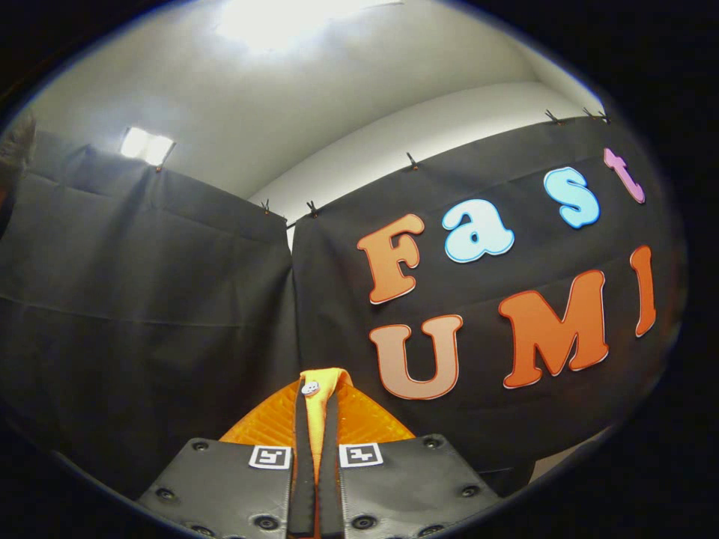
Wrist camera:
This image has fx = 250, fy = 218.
I want to know how far the surface at (178, 319) is from the camera. (Unit: centimetres)
55.6 centimetres

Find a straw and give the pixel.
not visible

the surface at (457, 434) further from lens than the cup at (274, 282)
no cup visible

So how far away from us is the black cloth wall at (147, 299) in this picture (centimetres)?
48.7 centimetres

